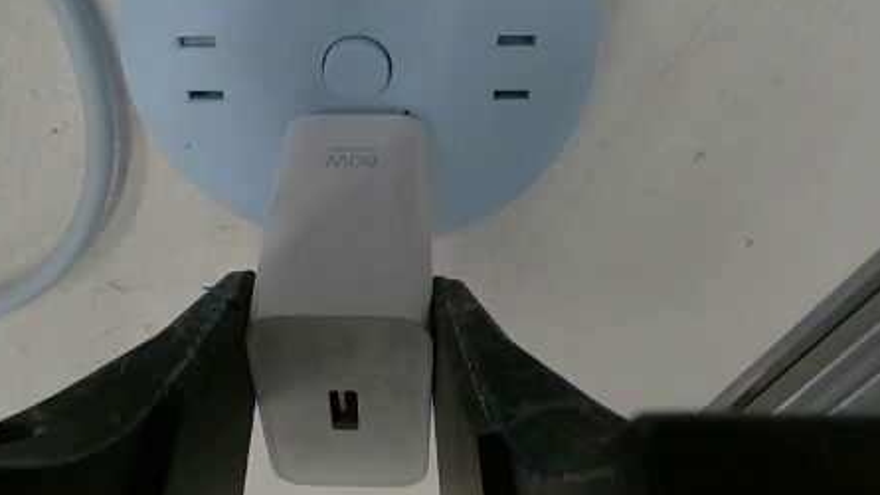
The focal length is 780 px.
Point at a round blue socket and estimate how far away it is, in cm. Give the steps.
Pixel: (356, 62)
Edge pixels: (323, 67), (390, 67)
Span in pixels = 390 - 323 = 67 px
Actual span: about 1.4 cm
Depth = focal length * actual span / span in pixels = 780 * 1.4 / 67 = 16.3 cm
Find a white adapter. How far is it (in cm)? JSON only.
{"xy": [339, 317], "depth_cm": 12.6}
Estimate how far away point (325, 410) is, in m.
0.140
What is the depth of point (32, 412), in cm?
8.2
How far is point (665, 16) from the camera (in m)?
0.185
